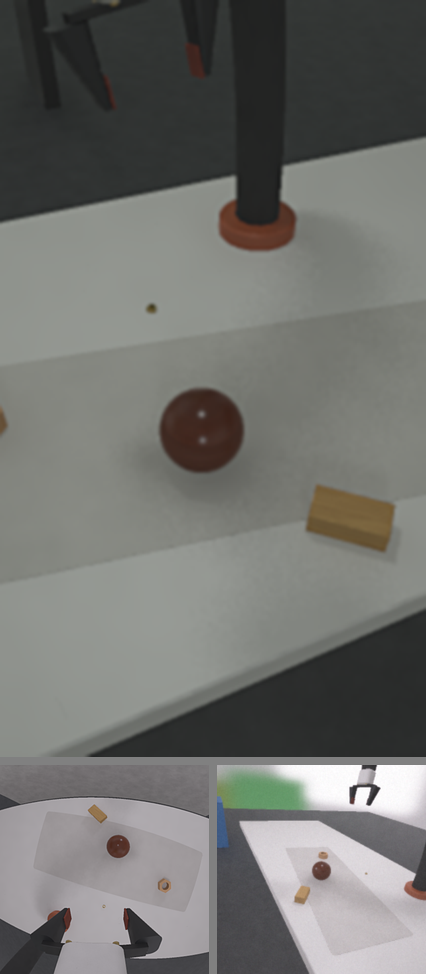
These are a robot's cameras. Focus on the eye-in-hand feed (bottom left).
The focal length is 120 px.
[request] Between the spot at 93,882 and the ball at 118,846, which is nearer the lens?
[reply] the ball at 118,846
[request] I'd like to know the distance between the ball at 118,846 and the block at 97,814.
[reply] 13.3 cm
[request] Pick the farther one: the spot at 110,769 or the nut at 167,887.
[reply] the spot at 110,769
[request] What's the distance to the block at 97,814 from the camera position?
[reply] 35.5 cm
[request] How far off is the spot at 43,967 from whoever took this picture?
[reply] 123.5 cm
[request] Depth of the spot at 74,772 from the viewer?
[reply] 61.7 cm
[request] Distance of the spot at 161,855 from the lens?
[reply] 36.2 cm
[request] From the nut at 167,887, how far is the spot at 161,855?
[reply] 10.3 cm
